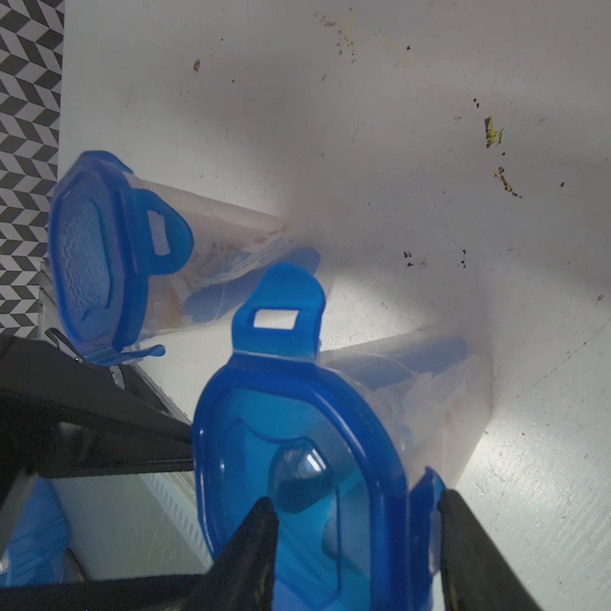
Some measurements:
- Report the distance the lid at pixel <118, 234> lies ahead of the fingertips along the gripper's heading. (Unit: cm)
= 7.6
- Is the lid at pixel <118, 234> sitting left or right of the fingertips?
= left
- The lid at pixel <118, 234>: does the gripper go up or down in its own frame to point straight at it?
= up
